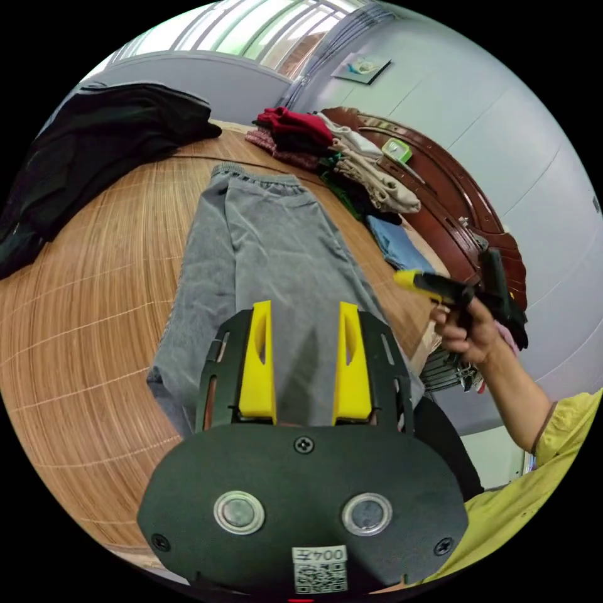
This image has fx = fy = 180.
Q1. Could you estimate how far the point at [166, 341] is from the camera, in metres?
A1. 0.133 m.

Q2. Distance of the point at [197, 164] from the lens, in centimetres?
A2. 32.9 cm.

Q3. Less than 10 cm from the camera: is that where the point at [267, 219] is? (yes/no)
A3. No.

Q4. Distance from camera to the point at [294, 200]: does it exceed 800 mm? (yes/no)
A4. No.

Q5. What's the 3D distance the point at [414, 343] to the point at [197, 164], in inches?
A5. 28.3 in.

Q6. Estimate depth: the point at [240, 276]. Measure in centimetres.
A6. 21.1 cm.

